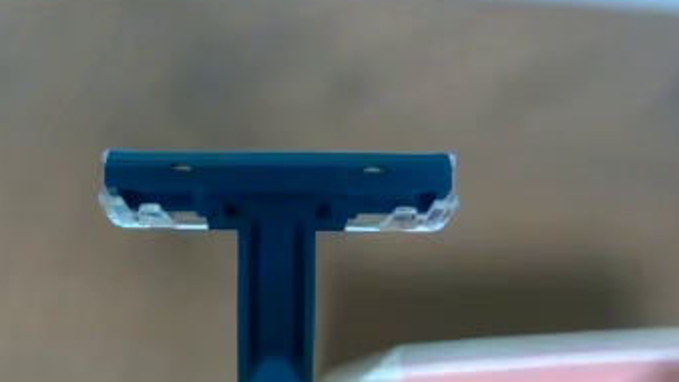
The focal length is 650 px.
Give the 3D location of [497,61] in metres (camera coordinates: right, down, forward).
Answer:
(0.098, -0.081, 0.441)

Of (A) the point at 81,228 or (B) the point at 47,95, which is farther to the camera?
(B) the point at 47,95

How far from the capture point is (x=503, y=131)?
42.2cm

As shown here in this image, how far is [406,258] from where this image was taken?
1.212 ft

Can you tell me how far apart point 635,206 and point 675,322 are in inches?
2.90

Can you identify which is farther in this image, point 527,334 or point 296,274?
point 527,334

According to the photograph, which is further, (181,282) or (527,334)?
(527,334)

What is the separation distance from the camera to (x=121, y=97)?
359 mm

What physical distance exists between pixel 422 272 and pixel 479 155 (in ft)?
0.282

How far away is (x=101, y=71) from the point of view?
0.361 m

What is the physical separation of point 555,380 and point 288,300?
32.1 cm

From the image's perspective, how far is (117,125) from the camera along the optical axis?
13.84 inches

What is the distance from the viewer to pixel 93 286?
1.031 ft

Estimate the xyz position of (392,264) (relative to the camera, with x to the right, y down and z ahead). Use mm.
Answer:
(28, 41, 366)

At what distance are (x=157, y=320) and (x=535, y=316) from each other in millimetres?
210

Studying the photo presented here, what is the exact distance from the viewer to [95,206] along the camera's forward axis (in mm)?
331

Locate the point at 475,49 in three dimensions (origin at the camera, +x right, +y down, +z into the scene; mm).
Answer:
(84, -89, 440)

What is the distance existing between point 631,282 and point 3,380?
0.353m

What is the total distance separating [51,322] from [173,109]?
13.5cm

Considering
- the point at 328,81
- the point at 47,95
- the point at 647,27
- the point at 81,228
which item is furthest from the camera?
the point at 647,27

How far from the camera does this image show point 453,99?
0.420m

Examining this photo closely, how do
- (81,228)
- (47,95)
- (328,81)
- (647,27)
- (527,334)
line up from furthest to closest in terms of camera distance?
(647,27) → (328,81) → (527,334) → (47,95) → (81,228)

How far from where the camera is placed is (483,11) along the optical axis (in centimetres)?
45.4
